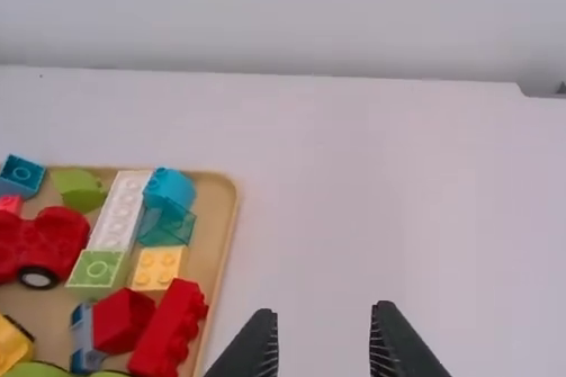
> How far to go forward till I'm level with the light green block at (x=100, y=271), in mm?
184 mm.
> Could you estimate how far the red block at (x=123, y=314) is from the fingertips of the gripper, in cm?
24.4 cm.
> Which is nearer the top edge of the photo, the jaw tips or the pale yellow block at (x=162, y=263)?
The pale yellow block at (x=162, y=263).
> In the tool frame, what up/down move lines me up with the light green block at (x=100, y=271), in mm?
Down by 135 mm.
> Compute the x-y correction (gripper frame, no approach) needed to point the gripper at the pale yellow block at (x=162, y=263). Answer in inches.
Left by 4.8 in, down by 5.4 in.
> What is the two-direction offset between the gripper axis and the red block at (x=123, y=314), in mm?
Left by 134 mm, down by 141 mm.
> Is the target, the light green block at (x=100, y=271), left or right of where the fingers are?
Left.
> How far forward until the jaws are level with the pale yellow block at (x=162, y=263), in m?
0.196 m.
